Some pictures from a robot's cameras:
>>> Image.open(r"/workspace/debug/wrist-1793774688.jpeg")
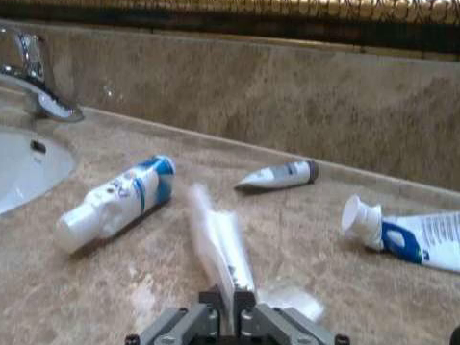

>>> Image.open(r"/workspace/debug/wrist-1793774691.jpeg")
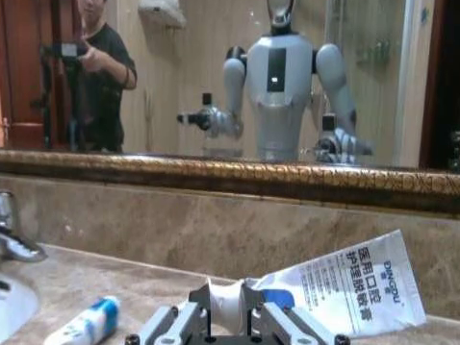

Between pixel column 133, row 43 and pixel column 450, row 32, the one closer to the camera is pixel column 450, row 32.
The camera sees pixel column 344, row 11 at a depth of 2697 mm.
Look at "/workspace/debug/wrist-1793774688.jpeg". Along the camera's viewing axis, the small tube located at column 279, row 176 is 402 mm out.
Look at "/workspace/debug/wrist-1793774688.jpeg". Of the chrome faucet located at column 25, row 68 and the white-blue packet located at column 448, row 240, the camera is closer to the white-blue packet.
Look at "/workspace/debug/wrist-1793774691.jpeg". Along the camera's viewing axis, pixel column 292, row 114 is 1377 mm out.
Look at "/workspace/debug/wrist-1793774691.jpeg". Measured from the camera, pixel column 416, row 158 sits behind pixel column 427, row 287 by 1200 mm.
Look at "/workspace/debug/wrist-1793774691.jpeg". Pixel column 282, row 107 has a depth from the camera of 1353 mm.
